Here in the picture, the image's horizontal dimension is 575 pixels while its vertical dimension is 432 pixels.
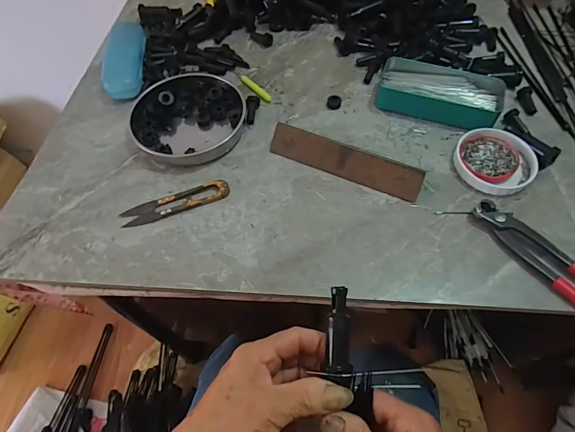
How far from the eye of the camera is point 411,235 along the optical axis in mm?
388

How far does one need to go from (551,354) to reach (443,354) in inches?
12.92

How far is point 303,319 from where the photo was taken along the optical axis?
1.129 meters

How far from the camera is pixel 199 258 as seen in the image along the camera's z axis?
0.385m

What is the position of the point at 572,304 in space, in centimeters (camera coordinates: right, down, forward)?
(26.8, 8.3, 33.8)

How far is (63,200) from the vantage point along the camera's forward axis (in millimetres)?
432

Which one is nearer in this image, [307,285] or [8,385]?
[307,285]

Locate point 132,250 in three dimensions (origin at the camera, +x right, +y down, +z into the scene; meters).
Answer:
(-0.160, 0.036, 0.393)

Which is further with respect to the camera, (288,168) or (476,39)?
(476,39)

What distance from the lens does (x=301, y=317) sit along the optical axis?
1125 mm

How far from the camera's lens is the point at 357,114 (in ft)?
1.601

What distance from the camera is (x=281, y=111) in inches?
19.48

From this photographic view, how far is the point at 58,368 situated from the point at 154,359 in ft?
1.008

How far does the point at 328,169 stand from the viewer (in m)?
0.434

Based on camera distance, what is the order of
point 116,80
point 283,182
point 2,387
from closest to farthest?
point 283,182 < point 116,80 < point 2,387

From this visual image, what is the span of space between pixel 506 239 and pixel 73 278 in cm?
44.1

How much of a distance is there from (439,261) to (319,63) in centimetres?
34.6

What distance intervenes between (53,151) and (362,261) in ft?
1.325

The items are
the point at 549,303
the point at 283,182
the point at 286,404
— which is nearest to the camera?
the point at 286,404

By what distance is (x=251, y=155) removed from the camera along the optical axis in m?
0.459

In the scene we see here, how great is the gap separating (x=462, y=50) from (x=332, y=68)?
20.4 cm

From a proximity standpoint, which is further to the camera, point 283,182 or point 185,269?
point 283,182

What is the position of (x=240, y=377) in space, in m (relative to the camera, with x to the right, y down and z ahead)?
(-0.033, 0.113, 0.264)
